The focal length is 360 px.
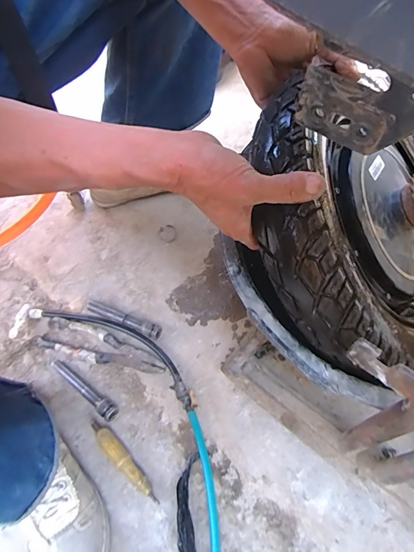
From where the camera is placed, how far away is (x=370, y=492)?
1.466 feet

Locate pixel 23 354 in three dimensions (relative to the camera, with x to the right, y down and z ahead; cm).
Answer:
(-29.4, 12.5, 57.9)

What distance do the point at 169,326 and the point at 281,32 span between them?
412 millimetres

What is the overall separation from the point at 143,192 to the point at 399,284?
46.9 cm

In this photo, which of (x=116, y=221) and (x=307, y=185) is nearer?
(x=307, y=185)

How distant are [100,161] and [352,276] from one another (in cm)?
24.1

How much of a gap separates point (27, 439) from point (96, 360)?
0.844ft

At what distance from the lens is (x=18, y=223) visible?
0.596m

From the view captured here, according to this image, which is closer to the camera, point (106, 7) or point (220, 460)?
point (106, 7)

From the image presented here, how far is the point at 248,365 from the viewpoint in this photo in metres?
0.503

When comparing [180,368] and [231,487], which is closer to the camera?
[231,487]

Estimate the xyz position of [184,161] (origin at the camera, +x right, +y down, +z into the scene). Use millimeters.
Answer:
(-19, -95, 301)

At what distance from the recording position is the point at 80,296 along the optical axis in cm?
61.7

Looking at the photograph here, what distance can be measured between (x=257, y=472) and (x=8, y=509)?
0.987ft

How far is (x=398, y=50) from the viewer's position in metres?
0.072

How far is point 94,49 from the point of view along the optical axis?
44.2cm

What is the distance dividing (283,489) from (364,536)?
104 millimetres

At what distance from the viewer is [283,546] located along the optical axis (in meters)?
0.434

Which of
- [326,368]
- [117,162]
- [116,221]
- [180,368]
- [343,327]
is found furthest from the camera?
[116,221]

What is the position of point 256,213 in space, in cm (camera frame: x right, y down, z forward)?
(4.7, -5.9, 34.2)

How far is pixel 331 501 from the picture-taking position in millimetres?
448

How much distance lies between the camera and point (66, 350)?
0.561m

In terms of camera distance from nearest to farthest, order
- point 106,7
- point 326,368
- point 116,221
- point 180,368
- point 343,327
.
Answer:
point 343,327, point 326,368, point 106,7, point 180,368, point 116,221
